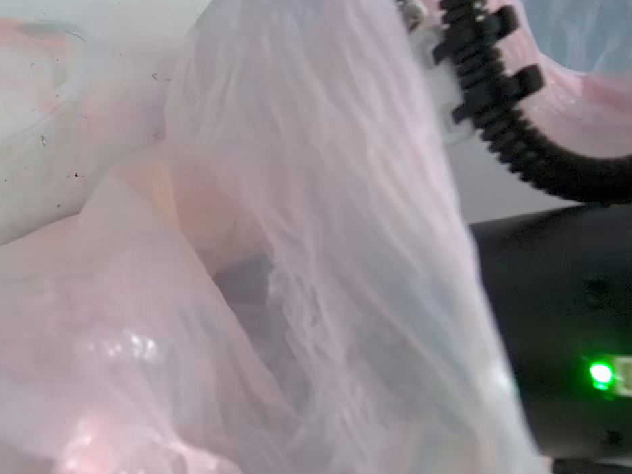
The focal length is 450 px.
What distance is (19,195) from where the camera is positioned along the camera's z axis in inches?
11.01

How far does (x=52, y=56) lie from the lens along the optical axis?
34.5 centimetres

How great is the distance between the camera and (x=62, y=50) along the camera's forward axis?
13.79 inches

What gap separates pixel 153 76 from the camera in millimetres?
374

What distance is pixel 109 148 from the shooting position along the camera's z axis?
0.325 m

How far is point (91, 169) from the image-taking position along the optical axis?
1.018ft
